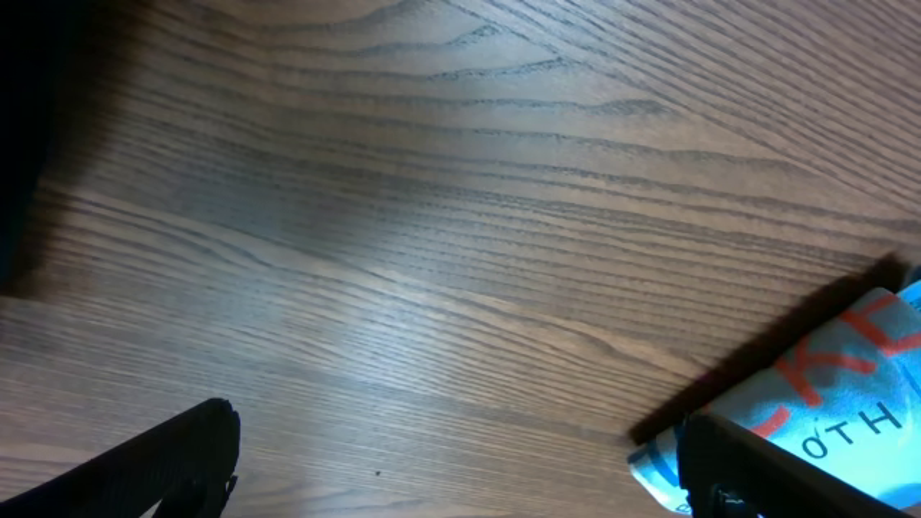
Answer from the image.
Moving forward 8.4 centimeters along where it's aimed, does the hand stay short of the cloth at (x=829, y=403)? Return a boolean.
True
gripper to the cloth: go left or go right?
Right.
